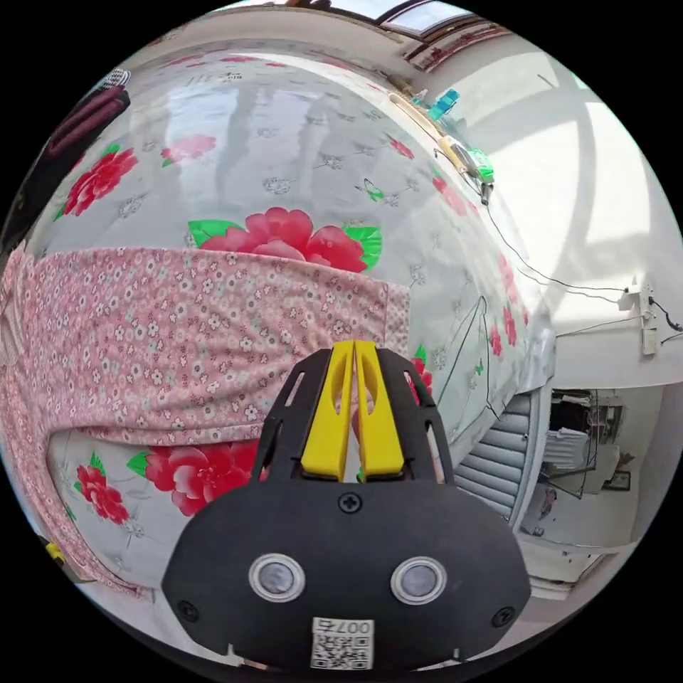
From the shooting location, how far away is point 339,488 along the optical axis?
0.158 feet

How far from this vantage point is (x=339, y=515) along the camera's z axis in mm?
42

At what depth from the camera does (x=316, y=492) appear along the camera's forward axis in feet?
0.154

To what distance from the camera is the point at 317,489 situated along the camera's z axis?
0.048 metres
